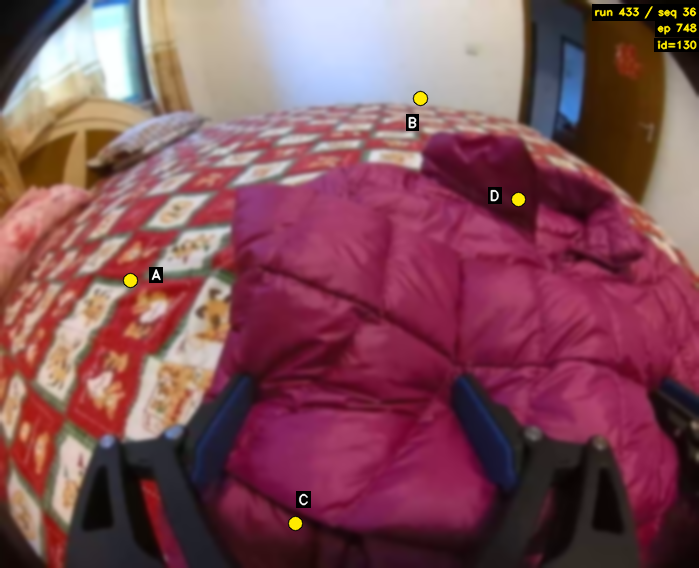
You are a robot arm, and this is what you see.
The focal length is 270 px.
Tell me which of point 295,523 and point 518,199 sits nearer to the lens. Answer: point 295,523
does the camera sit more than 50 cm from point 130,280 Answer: No.
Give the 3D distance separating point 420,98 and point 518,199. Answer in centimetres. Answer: 198.5
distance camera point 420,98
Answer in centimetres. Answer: 152.0
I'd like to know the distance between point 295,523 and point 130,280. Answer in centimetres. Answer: 27.1
